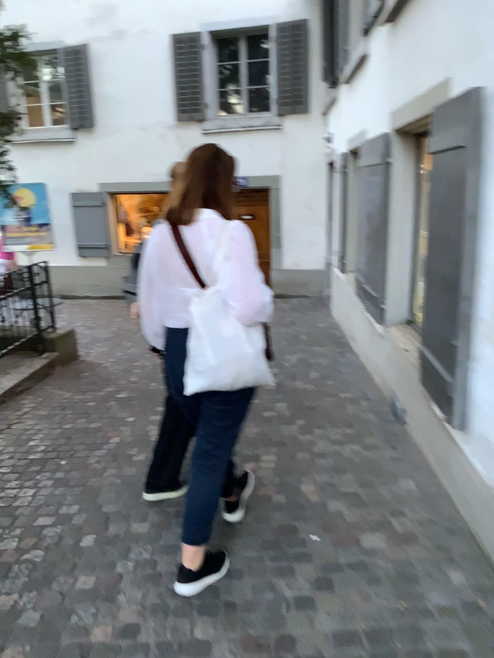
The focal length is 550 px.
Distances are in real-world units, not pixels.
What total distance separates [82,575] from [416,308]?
281 cm

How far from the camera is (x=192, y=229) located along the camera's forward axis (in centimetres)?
189

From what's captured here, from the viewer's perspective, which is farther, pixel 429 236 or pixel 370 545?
pixel 429 236

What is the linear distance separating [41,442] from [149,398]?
3.37ft

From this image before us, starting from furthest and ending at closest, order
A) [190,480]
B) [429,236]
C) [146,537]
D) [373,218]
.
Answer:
[373,218]
[429,236]
[146,537]
[190,480]

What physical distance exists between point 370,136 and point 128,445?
10.1ft

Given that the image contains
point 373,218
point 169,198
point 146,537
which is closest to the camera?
point 169,198

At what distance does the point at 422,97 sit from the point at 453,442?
192cm

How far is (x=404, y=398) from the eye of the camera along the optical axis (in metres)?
3.67

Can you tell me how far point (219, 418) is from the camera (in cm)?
201

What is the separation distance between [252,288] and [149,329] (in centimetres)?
50

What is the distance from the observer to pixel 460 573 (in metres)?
2.12

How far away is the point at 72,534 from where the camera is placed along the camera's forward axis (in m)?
2.61

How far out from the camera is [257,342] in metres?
1.85

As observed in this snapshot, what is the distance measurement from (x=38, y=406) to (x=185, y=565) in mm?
2864

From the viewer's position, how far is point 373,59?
4.48m

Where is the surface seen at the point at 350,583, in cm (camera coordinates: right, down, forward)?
(40, 100, 210)

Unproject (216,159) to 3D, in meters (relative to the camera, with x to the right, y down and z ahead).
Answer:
(-0.10, -0.57, 1.92)

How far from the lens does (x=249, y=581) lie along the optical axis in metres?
2.18

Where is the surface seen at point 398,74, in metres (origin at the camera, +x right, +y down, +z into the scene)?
(1.03, -1.66, 3.69)

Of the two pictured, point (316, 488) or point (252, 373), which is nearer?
point (252, 373)

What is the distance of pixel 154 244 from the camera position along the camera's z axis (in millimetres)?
2014
